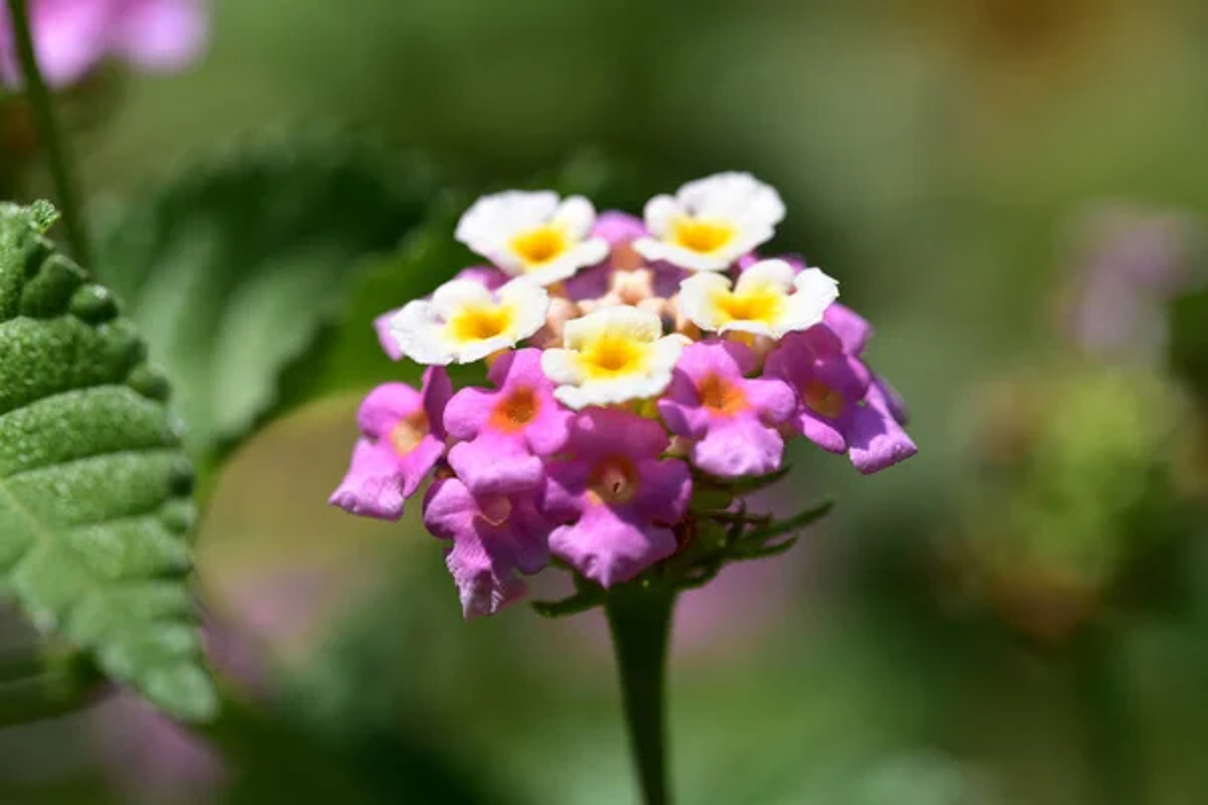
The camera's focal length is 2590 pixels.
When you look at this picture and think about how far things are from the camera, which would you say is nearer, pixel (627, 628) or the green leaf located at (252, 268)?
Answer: pixel (627, 628)
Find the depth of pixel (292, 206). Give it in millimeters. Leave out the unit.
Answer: 171
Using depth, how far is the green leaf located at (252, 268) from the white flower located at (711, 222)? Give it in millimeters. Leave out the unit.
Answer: 45
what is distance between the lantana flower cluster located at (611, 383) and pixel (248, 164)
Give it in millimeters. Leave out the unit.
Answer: 56
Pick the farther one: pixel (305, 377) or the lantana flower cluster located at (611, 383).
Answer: pixel (305, 377)
